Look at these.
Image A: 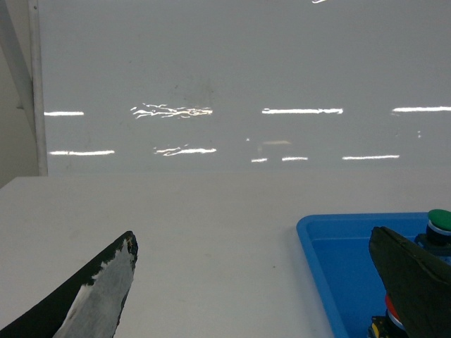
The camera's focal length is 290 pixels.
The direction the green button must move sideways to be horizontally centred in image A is left.
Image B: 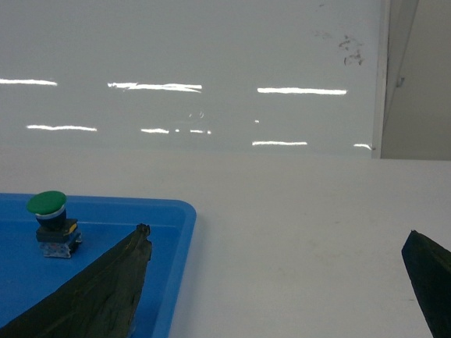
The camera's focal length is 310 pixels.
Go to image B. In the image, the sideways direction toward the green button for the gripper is left.
